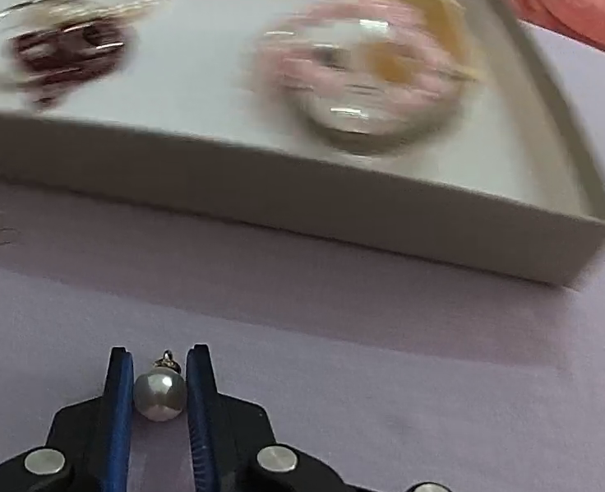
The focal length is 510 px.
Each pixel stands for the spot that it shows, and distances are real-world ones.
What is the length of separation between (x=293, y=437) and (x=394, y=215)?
0.07 m

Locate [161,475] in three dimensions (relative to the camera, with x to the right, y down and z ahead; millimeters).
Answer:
(-31, 56, 111)

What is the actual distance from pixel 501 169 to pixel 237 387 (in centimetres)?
14.4

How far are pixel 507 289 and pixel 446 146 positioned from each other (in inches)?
2.68

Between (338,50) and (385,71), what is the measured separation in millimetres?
26

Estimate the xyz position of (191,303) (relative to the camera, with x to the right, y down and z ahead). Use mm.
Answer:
(-31, 16, 141)

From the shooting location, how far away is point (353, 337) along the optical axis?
14.5cm

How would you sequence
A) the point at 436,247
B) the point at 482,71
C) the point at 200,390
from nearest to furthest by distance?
the point at 200,390
the point at 436,247
the point at 482,71

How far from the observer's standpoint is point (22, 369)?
0.12 meters

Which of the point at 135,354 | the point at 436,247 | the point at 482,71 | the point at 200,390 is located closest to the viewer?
the point at 200,390

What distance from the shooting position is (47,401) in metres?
0.11

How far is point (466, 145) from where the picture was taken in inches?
8.22

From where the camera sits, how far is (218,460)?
80mm

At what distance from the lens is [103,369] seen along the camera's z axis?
0.405 feet

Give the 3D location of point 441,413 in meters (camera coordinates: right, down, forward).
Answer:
(0.041, 0.046, 0.135)

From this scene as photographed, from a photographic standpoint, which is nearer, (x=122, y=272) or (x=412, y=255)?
(x=122, y=272)

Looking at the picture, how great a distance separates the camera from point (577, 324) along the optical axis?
0.539ft

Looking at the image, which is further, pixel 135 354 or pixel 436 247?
pixel 436 247

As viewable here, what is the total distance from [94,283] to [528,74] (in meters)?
0.21

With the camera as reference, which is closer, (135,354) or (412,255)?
(135,354)

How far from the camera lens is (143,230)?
153 mm

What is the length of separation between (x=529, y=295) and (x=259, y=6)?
19.8 centimetres

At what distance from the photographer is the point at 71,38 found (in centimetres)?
19.7
